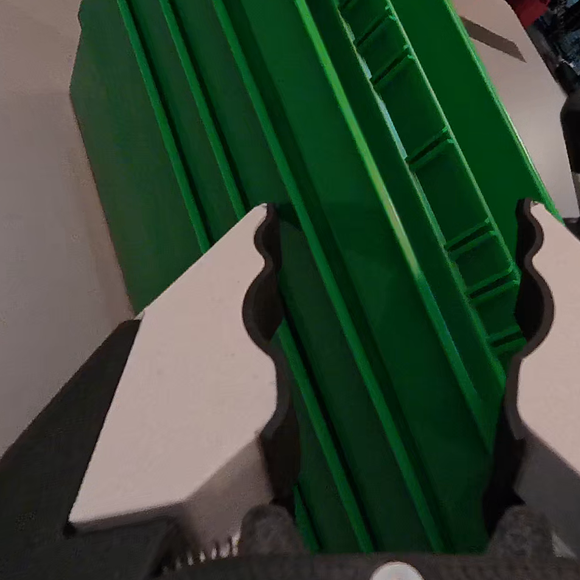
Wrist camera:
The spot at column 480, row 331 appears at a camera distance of 8.0 inches.
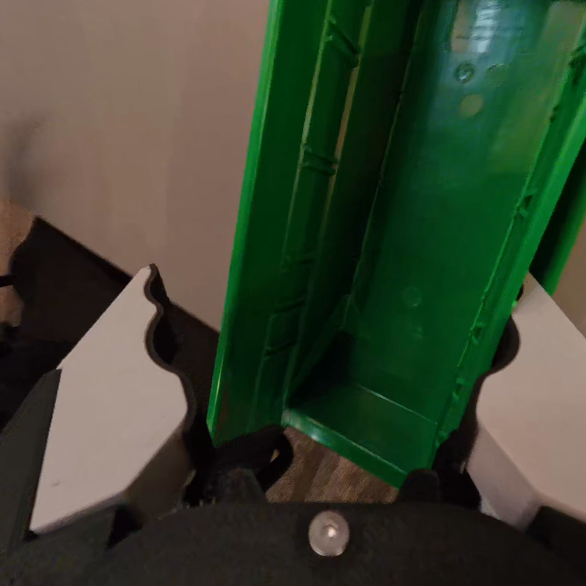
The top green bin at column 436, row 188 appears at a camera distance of 6.7 inches.
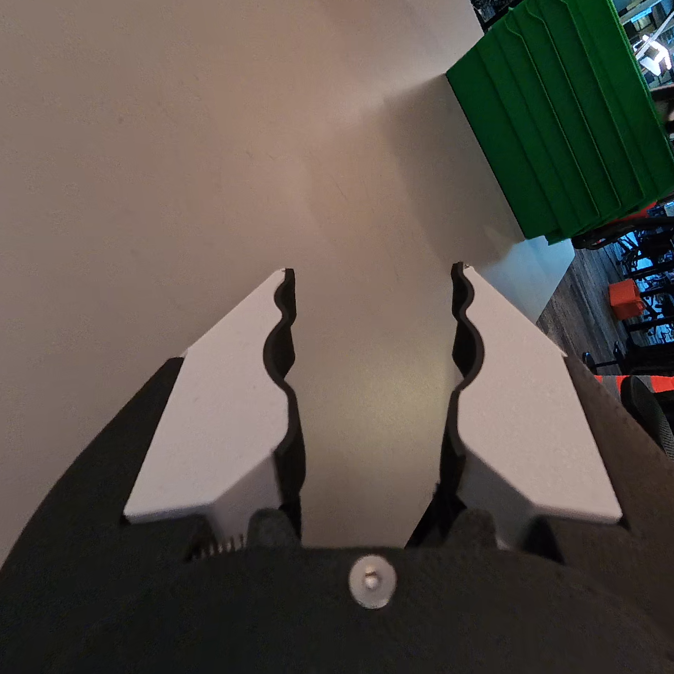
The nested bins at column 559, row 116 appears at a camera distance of 17.5 inches.
